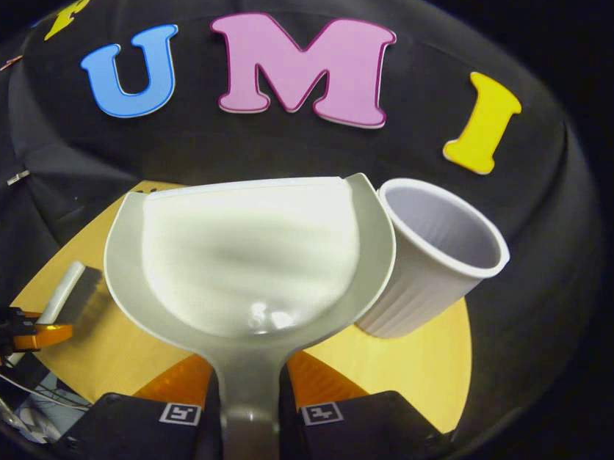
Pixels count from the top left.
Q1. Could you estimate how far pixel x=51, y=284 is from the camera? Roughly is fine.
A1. Close to 11 in.

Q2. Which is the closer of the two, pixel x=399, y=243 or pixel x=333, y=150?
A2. That's pixel x=399, y=243.

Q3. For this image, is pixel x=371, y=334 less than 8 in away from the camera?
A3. no

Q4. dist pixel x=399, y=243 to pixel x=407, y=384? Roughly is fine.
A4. About 13 in.

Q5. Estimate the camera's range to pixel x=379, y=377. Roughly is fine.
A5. It's 14 in away.

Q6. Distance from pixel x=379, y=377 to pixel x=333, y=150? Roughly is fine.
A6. Roughly 22 in in a straight line.

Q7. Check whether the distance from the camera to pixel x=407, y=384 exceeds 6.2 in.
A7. yes

